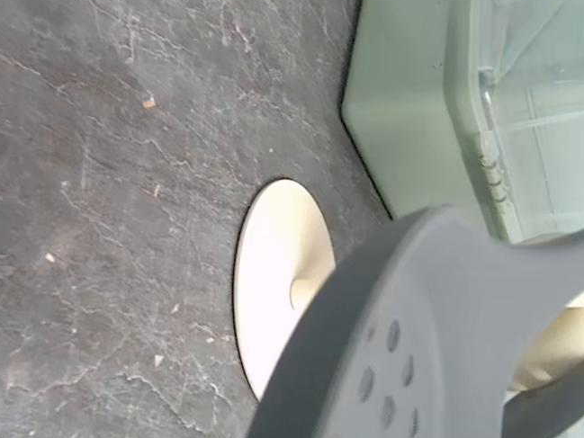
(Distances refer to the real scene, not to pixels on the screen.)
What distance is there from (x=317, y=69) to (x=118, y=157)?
24.4cm

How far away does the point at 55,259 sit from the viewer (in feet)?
0.741

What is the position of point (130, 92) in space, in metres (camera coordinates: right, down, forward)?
(-0.076, -0.056, 0.271)

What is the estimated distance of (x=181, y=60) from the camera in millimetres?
307

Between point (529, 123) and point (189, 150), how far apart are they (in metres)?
0.264

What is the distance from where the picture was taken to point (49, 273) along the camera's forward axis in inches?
8.79

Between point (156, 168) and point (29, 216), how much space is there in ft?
0.260

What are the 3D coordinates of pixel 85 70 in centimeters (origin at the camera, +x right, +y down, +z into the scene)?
(-8.9, -6.0, 24.5)

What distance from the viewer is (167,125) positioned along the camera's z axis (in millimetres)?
294

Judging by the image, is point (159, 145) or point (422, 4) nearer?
point (159, 145)

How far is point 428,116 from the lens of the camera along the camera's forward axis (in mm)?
454

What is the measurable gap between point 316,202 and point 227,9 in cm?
15.5

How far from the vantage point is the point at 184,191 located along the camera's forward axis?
11.98 inches

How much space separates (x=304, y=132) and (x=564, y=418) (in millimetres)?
229

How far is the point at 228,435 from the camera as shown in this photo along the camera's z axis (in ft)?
1.067

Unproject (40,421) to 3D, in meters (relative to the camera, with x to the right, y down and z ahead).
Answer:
(-0.092, 0.068, 0.217)

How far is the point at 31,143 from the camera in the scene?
21.8 centimetres

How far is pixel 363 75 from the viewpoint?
1.636 feet

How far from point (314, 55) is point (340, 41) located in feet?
0.206
